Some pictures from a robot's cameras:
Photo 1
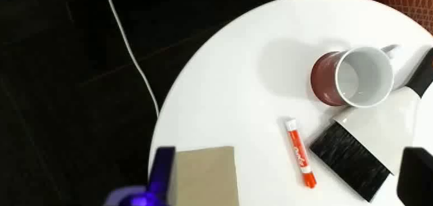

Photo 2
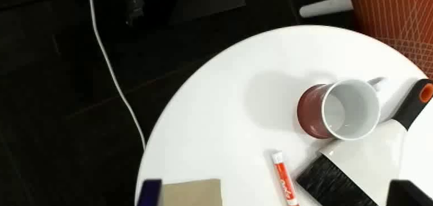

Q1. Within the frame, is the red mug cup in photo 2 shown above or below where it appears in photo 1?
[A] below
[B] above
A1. A

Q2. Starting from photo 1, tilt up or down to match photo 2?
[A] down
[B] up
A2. B

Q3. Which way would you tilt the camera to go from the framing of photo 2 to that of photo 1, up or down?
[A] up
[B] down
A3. B

